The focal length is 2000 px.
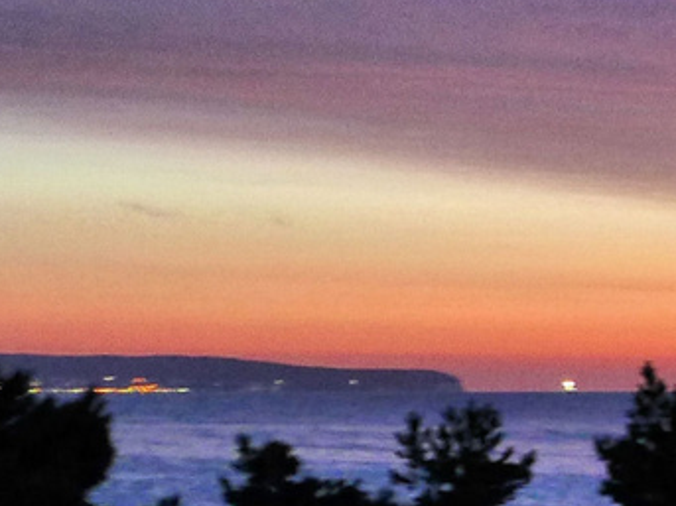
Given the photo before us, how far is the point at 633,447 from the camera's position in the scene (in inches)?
727

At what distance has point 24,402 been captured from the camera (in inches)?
747

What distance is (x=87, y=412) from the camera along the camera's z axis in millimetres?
19027

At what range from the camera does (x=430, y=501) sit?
53.9ft

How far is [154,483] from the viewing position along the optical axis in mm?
73065

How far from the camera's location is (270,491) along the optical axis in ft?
55.8

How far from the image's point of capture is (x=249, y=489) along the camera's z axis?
17213mm

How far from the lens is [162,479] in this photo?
75781mm
